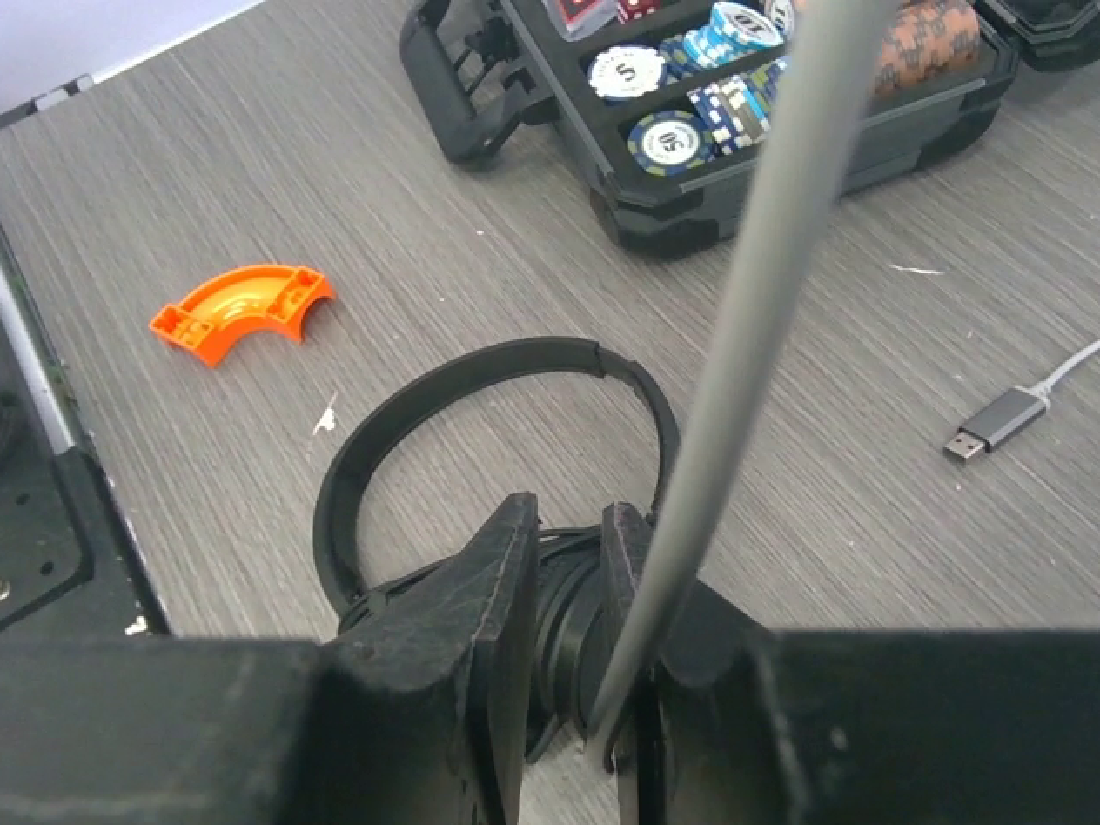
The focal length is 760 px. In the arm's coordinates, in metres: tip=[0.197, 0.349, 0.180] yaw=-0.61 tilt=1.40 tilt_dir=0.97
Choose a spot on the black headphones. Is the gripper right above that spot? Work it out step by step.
Black headphones: pixel (545, 355)
Spot straight below the gripper: (606, 685)
Offset right in the picture ≈ -0.023 m
Offset up in the picture ≈ 0.138 m
Picture right, in the arm's axes = (cos(yaw), sin(yaw)) = (cos(-0.61), sin(-0.61)) = (0.820, -0.573)
Picture up, in the arm's axes = (-sin(yaw), cos(yaw)) = (0.573, 0.820)
Move = offset right × picture right + offset up × picture up = -0.023 × (0.820, -0.573) + 0.138 × (0.573, 0.820) = (0.060, 0.126) m
Goal = tip + move = (0.197, 0.349) + (0.060, 0.126) = (0.257, 0.475) m
Distance to move = √(0.060² + 0.126²) = 0.140 m
Lined up (within 0.02 m)? 0.140 ≥ 0.02, so no
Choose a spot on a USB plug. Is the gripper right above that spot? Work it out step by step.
USB plug: pixel (1017, 408)
Spot straight below the gripper: (606, 685)
Offset right in the picture ≈ 0.177 m
Offset up in the picture ≈ 0.106 m
Picture right, in the arm's axes = (cos(yaw), sin(yaw)) = (cos(-0.61), sin(-0.61)) = (0.820, -0.573)
Picture up, in the arm's axes = (-sin(yaw), cos(yaw)) = (0.573, 0.820)
Move = offset right × picture right + offset up × picture up = 0.177 × (0.820, -0.573) + 0.106 × (0.573, 0.820) = (0.206, -0.015) m
Goal = tip + move = (0.197, 0.349) + (0.206, -0.015) = (0.403, 0.334) m
Distance to move = √(0.206² + (-0.015)²) = 0.207 m
Lined up (within 0.02 m)? 0.207 ≥ 0.02, so no
